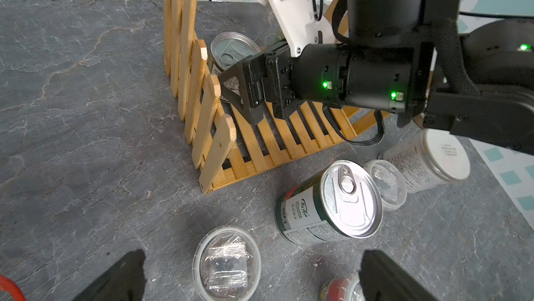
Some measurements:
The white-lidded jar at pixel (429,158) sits 36 cm from the gripper's fingertips.
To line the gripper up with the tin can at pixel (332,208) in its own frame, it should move 8 cm to the right and 7 cm down.
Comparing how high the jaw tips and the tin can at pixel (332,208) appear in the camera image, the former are lower.
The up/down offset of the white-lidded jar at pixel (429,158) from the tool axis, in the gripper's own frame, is 9 cm down.
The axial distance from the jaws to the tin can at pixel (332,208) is 11 cm.
